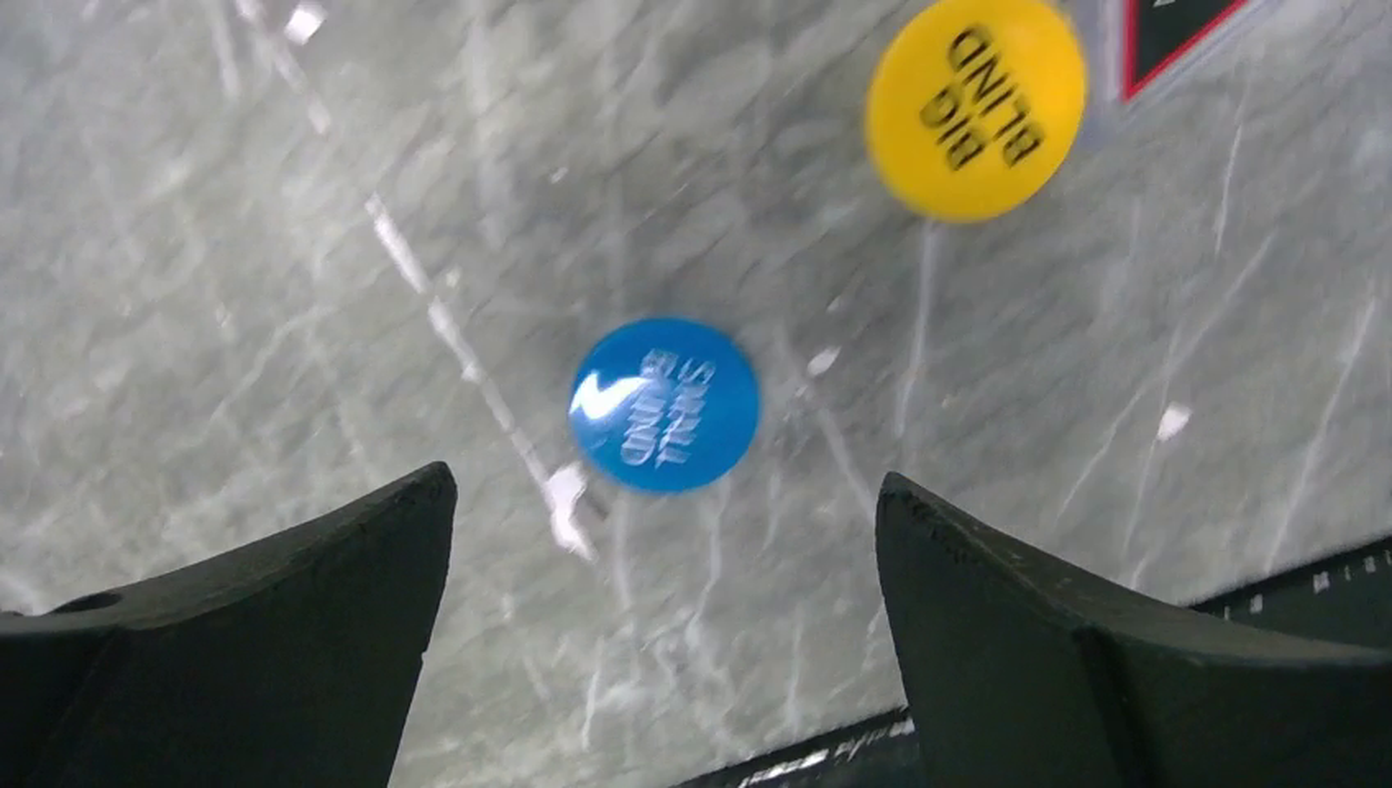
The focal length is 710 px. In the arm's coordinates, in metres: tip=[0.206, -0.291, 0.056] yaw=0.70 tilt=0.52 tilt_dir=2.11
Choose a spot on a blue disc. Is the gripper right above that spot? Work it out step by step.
Blue disc: pixel (663, 398)
Where the gripper would land: (657, 410)
Error right in the image ≈ 0.002 m
Error up in the image ≈ 0.004 m
Image right, in the arm's axes = (cos(yaw), sin(yaw)) = (cos(0.70), sin(0.70)) = (0.765, 0.644)
Image up, in the arm's axes = (-sin(yaw), cos(yaw)) = (-0.644, 0.765)
Move = error right × image right + error up × image up = 0.002 × (0.765, 0.644) + 0.004 × (-0.644, 0.765) = (-0.001, 0.004) m
Goal = tip + move = (0.206, -0.291) + (-0.001, 0.004) = (0.205, -0.287) m
Length of the move = √((-0.001)² + 0.004²) = 0.004 m
Lined up (within 0.02 m)? 0.004 < 0.02, so yes
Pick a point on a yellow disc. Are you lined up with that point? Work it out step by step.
Yellow disc: pixel (979, 89)
Where the gripper would land: (657, 410)
Error right in the image ≈ 0.072 m
Error up in the image ≈ 0.078 m
Image right, in the arm's axes = (cos(yaw), sin(yaw)) = (cos(0.70), sin(0.70)) = (0.765, 0.644)
Image up, in the arm's axes = (-sin(yaw), cos(yaw)) = (-0.644, 0.765)
Move = error right × image right + error up × image up = 0.072 × (0.765, 0.644) + 0.078 × (-0.644, 0.765) = (0.005, 0.106) m
Goal = tip + move = (0.206, -0.291) + (0.005, 0.106) = (0.211, -0.185) m
Length of the move = √(0.005² + 0.106²) = 0.106 m
Lined up (within 0.02 m)? 0.106 ≥ 0.02, so no
